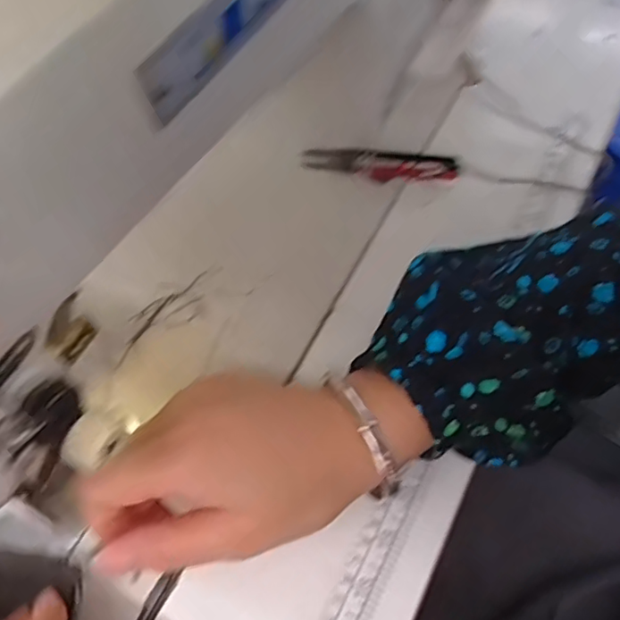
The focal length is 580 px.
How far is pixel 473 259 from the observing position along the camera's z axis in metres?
0.353

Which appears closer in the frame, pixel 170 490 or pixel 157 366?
pixel 170 490

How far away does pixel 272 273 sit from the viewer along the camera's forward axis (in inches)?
14.47

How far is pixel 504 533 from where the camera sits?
1.613 feet

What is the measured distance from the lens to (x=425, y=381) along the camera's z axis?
0.852 ft

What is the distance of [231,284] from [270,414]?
5.39 inches

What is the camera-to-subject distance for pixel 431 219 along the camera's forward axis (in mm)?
381

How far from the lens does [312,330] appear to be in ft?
1.157

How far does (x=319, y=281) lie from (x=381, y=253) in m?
0.044

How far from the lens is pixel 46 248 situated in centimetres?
17.3

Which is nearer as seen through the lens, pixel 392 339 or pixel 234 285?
pixel 392 339

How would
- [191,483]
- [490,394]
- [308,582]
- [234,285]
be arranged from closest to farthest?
[191,483] < [490,394] < [308,582] < [234,285]

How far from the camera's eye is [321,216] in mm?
380

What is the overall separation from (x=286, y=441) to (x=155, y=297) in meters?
0.162

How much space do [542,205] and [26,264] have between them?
1.077ft

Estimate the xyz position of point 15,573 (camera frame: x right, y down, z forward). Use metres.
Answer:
(-0.141, 0.126, 0.276)

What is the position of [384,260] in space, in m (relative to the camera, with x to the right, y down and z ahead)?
(0.047, -0.031, 0.362)

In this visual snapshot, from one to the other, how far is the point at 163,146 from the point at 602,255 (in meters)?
0.211

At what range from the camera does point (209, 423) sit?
9.12 inches

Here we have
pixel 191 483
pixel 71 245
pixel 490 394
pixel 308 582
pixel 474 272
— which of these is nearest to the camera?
pixel 71 245

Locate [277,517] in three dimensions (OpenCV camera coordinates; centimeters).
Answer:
(-1.3, 8.3, 23.2)

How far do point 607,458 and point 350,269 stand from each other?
0.773m

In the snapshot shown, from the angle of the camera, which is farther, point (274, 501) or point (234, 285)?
point (234, 285)
